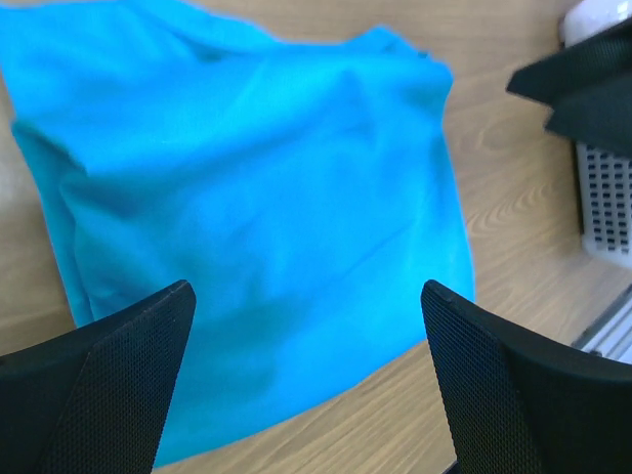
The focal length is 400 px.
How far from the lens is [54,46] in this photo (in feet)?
0.511

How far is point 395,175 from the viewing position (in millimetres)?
249

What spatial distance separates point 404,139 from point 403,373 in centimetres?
16.7

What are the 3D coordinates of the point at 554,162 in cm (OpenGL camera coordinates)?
(25.6, 8.0, -42.3)

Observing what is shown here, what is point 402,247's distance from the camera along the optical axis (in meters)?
0.248

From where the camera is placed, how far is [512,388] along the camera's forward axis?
0.078 m

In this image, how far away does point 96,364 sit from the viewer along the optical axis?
87 millimetres

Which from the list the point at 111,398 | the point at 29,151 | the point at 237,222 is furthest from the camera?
the point at 237,222

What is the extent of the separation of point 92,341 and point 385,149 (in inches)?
7.72

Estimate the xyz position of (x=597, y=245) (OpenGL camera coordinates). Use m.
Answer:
(0.325, -0.009, -0.453)

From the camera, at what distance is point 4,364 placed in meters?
0.075

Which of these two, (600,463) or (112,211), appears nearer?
(600,463)

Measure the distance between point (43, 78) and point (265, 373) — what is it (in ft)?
0.501

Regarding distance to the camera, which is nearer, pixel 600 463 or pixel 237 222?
pixel 600 463

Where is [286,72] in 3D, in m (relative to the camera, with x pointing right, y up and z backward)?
(-0.014, 0.078, -0.189)

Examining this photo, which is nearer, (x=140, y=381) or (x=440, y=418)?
(x=140, y=381)

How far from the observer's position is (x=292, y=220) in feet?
0.662

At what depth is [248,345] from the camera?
184mm

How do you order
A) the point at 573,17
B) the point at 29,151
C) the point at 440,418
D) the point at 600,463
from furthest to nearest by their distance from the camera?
the point at 573,17
the point at 440,418
the point at 29,151
the point at 600,463

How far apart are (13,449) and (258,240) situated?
129 millimetres

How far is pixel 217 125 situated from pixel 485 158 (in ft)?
0.861

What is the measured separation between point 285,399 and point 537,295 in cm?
32.8

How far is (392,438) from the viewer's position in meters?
0.290
